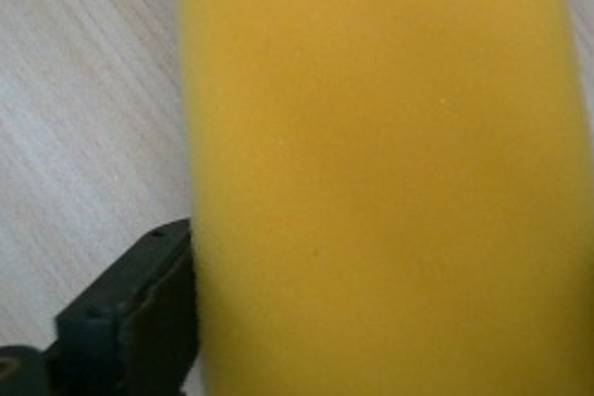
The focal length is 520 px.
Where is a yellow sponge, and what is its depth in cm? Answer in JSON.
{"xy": [413, 349], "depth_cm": 8.1}
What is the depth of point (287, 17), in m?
0.09
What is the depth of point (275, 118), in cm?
8.4
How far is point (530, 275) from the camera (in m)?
0.08
